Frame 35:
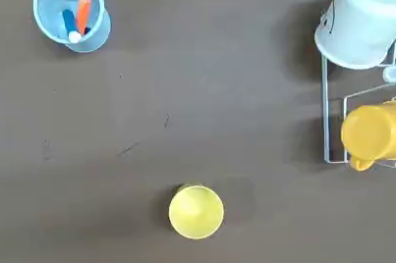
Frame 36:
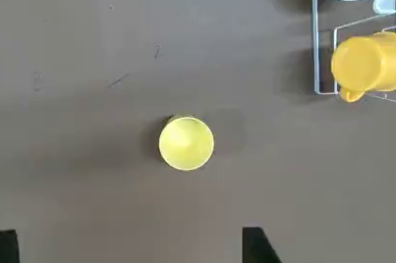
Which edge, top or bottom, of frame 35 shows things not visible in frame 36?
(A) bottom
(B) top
(B) top

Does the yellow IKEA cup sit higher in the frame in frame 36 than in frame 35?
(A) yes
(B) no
(A) yes

